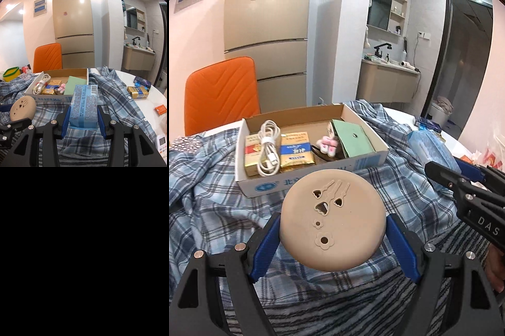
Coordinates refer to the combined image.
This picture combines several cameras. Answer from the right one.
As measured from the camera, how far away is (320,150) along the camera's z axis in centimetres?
25.5

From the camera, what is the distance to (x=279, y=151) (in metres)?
0.25

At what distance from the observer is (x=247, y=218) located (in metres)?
0.16

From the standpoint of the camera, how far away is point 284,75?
0.85 meters

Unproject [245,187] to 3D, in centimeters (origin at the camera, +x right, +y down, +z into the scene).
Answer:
(-12.2, 2.5, 18.4)

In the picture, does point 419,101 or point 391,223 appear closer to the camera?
point 391,223

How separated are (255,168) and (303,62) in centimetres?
92.5

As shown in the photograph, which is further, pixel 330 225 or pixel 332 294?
pixel 332 294

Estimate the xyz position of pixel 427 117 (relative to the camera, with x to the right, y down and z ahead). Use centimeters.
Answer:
(129.3, -73.7, 194.4)

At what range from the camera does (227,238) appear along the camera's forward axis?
0.15 metres

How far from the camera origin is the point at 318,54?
3.830ft

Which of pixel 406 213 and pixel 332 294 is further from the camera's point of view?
pixel 406 213

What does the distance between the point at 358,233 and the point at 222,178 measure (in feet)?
0.82

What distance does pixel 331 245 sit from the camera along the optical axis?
9.2 cm

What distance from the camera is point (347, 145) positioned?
0.25 metres

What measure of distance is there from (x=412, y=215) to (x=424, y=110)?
195.2cm

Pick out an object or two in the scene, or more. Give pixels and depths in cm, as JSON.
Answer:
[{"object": "open cardboard box", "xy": [293, 177], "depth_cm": 20.7}, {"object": "blue plaid shirt", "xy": [204, 207], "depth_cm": 15.6}]

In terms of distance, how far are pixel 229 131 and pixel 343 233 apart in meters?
0.37
